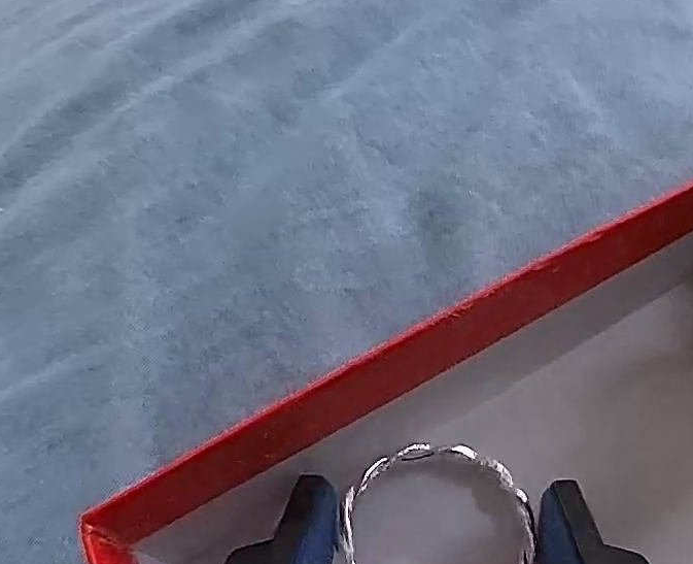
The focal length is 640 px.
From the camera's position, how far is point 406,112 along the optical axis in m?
0.181

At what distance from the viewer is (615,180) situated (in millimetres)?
158

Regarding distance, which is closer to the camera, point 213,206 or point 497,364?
point 497,364

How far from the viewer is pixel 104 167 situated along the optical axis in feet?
0.595

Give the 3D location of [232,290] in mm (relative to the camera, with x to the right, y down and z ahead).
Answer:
(-27, 2, 150)

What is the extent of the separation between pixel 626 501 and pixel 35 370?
5.41 inches

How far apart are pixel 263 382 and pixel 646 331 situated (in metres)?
0.087

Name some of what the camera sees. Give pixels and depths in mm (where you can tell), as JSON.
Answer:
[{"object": "twisted silver hoop earring", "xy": [439, 538]}, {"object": "red box", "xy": [475, 301], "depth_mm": 102}]

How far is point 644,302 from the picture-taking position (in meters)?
0.135

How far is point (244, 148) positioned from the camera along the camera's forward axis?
179 mm

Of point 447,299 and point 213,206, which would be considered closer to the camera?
point 447,299

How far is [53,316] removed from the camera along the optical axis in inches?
5.90

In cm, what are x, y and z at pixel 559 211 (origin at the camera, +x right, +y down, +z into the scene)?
(5.4, -1.8, 15.4)

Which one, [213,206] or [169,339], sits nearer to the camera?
[169,339]

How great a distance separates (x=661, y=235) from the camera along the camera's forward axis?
0.117 m

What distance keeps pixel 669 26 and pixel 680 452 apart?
16.3 centimetres

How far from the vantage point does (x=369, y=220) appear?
15.9 centimetres

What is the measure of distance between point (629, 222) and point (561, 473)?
5.2 cm
